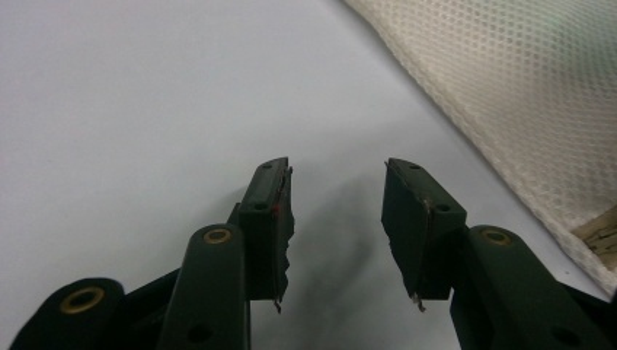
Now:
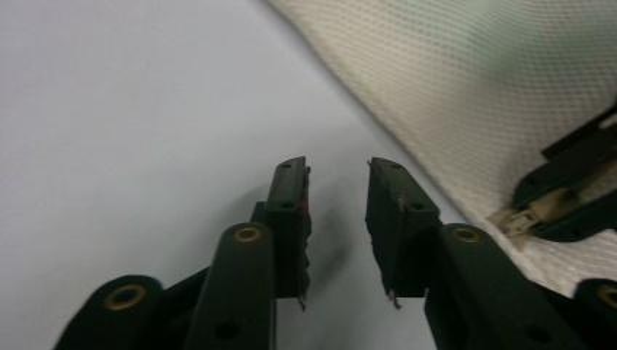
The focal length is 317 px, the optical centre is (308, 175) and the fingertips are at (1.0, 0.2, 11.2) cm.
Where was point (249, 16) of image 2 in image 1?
[321, 13]
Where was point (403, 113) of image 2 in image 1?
[480, 115]
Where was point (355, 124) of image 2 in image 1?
[428, 124]
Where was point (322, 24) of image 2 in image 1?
[397, 20]
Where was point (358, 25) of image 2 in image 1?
[435, 22]
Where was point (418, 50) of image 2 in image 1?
[498, 49]
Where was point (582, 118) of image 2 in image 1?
out of view
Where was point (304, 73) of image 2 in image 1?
[376, 71]
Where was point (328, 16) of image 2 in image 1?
[404, 13]
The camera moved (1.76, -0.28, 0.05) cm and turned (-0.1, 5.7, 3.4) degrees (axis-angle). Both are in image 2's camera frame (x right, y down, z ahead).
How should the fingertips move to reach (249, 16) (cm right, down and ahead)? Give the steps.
Same point in image 1: (321, 13)
Lens distortion: small
Corrected for the turn = (321, 13) rotated by (0.1, -5.7, -3.4) degrees = (280, 12)
Shift in x = 280 - 249 = 31 px
Pixels from centre = 280 - 308 = -28 px
Depth = (focal length * move right - pixels from centre * move ahead) / shift = (317 * 1.76 - (-28) * 0.05) / 31 = (557.92 - (-1.4)) / 31 = 559.32 / 31 = 18.0 cm
Right of the camera = (x - centre x) * depth / focal length = (249 - 308) * 18.0 / 317 = -3.4 cm
Down from the camera = (y - centre y) * depth / focal length = (16 - 175) * 18.0 / 317 = -9.0 cm
From the fingertips = (right, down, depth) - fingertips = (-3.4, -9.0, 18.0) - (1.0, 0.2, 11.2) = (-4.4, -9.2, 6.8) cm
Between the fingers? no
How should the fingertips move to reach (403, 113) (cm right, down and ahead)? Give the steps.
Same point in image 1: (480, 115)
Lens distortion: small
Corrected for the turn = (480, 115) rotated by (0.1, -5.7, -3.4) degrees = (438, 108)
Shift in x = 438 - 403 = 35 px
Pixels from centre = 438 - 308 = 130 px
Depth = (focal length * move right - pixels from centre * move ahead) / shift = (317 * 1.76 - 130 * 0.05) / 35 = (557.92 - 6.5) / 35 = 551.42 / 35 = 15.8 cm
Right of the camera = (x - centre x) * depth / focal length = (403 - 308) * 15.8 / 317 = 4.7 cm
Down from the camera = (y - centre y) * depth / focal length = (113 - 175) * 15.8 / 317 = -3.1 cm
From the fingertips = (right, down, depth) - fingertips = (4.7, -3.1, 15.8) - (1.0, 0.2, 11.2) = (3.7, -3.3, 4.6) cm
Between the fingers? no
